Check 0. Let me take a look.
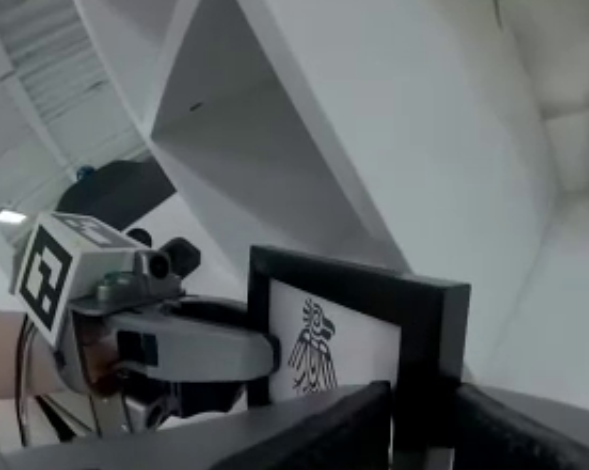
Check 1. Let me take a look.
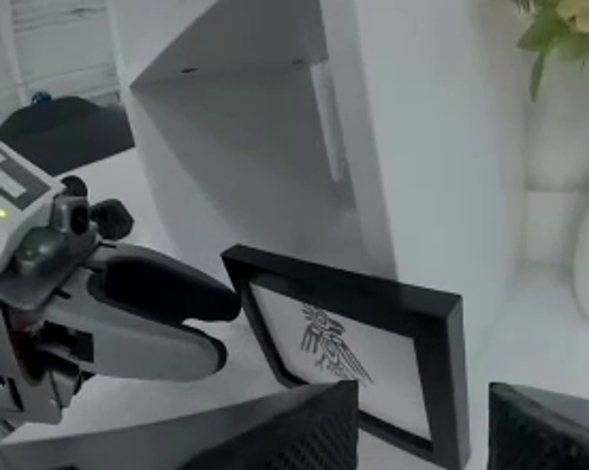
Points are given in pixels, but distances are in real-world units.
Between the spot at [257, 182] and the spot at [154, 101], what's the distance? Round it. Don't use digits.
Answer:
Fourteen centimetres
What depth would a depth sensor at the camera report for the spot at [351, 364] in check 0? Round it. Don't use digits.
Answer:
Thirteen centimetres
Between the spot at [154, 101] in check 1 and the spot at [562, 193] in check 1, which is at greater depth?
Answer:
The spot at [154, 101] in check 1
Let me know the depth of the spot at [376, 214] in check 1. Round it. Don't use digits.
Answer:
Twelve centimetres
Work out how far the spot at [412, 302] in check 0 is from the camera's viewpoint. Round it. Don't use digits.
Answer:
Ten centimetres
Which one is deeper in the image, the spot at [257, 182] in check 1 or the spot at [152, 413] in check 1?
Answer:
The spot at [257, 182] in check 1
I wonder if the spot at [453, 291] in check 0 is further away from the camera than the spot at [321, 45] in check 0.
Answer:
No
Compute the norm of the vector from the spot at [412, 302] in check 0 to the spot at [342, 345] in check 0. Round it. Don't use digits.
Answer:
Four centimetres
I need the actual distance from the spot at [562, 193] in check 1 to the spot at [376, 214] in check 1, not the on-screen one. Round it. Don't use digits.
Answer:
Twenty-four centimetres
